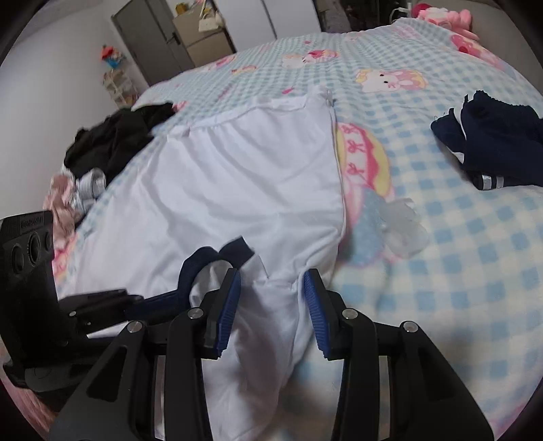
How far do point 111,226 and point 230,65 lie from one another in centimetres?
91.5

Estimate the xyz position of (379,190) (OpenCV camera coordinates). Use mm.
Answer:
(102, -29, 175)

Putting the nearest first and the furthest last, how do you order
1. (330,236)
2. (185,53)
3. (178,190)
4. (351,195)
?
(330,236) < (351,195) < (178,190) < (185,53)

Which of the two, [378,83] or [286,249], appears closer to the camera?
[286,249]

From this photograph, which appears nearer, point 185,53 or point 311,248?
point 311,248

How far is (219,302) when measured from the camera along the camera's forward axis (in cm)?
8.4

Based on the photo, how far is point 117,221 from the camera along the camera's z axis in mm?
252

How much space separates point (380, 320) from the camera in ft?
0.354

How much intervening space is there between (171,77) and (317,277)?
118.94 inches

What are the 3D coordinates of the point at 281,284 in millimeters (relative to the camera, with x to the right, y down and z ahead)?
(8, 41, 132)

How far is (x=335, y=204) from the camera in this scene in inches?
6.42

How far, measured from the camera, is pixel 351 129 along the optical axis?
0.743ft

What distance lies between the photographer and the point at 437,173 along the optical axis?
15.1 centimetres

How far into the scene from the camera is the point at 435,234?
12.7 centimetres

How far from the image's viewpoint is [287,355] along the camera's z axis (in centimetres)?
10.7

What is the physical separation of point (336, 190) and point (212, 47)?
212.2 cm

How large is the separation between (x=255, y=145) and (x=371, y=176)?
0.513 ft

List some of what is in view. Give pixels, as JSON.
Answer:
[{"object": "checked bed", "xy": [458, 271]}]
